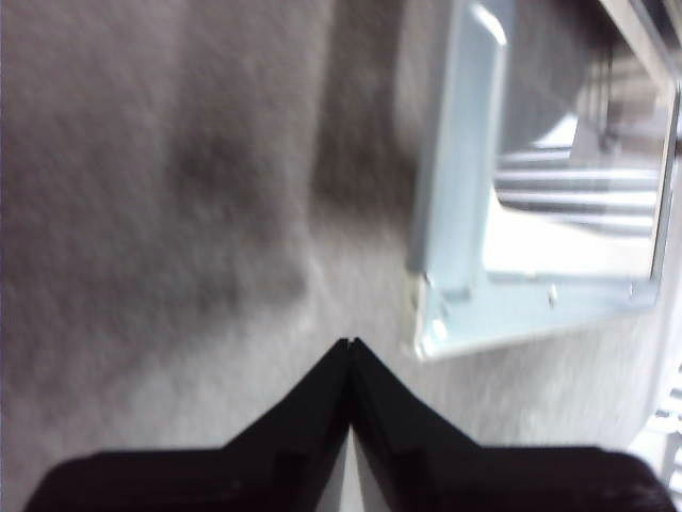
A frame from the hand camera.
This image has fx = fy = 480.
Query: What's nearer the camera in this picture, the spot at pixel (338, 128) or the spot at pixel (613, 35)?
Result: the spot at pixel (338, 128)
Query: What's the z-distance of the spot at pixel (423, 298) from the camera?
Result: 137 millimetres
Query: Please estimate how far the spot at pixel (271, 19) lies from the spot at pixel (621, 70).
Result: 300 millimetres
Query: Which is the far one, the spot at pixel (271, 19) or the spot at pixel (505, 49)?
Result: the spot at pixel (505, 49)
Query: Quick one: depth of the spot at pixel (123, 73)?
Result: 106 millimetres
